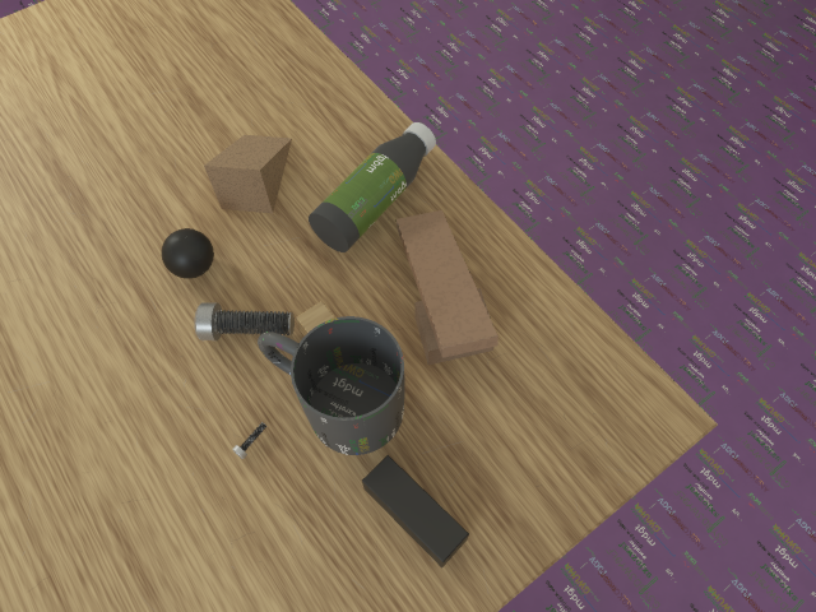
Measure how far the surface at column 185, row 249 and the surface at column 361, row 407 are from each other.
19.6 centimeters.

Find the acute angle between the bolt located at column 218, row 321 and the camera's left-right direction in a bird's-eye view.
2 deg.

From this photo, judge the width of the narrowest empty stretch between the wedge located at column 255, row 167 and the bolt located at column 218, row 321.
10.8 centimeters.

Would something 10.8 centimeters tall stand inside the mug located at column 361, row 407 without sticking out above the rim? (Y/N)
N.

